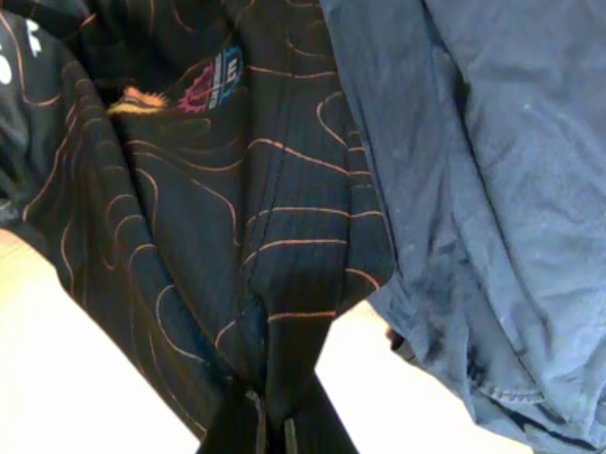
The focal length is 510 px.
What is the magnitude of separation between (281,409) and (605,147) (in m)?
0.273

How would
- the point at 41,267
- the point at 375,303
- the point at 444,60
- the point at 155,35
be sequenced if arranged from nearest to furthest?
the point at 155,35, the point at 444,60, the point at 41,267, the point at 375,303

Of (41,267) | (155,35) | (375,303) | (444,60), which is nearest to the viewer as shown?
(155,35)

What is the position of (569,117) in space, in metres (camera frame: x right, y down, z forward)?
(0.137, -0.057, 0.267)

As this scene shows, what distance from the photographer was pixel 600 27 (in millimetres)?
269

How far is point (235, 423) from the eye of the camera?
0.071 meters

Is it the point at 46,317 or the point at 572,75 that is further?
the point at 46,317

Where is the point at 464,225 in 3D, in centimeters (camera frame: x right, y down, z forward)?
(9.7, -0.1, 31.1)

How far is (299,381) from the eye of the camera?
85 millimetres

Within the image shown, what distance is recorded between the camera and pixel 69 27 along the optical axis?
0.252 metres

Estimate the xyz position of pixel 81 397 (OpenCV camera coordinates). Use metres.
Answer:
(-0.145, 0.112, 0.325)

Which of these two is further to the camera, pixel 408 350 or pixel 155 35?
pixel 408 350

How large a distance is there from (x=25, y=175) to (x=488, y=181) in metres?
0.251

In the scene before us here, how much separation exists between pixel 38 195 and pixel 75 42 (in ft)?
0.272

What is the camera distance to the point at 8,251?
0.294 m

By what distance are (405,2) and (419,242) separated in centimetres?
13.8

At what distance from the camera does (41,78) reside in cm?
24.9

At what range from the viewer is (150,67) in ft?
0.831

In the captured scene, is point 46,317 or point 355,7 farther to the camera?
point 46,317

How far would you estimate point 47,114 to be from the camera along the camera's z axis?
0.252 m

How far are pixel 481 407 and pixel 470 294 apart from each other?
0.084m

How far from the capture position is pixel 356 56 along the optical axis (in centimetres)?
28.2

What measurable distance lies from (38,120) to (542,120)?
260 mm
